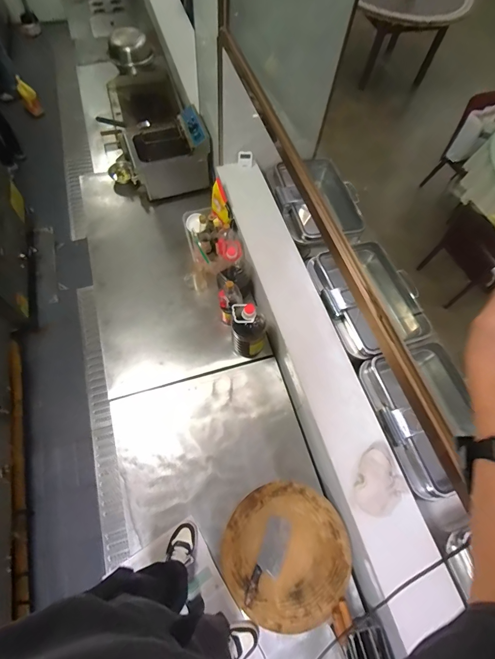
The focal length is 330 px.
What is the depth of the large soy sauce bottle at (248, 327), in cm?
154.7
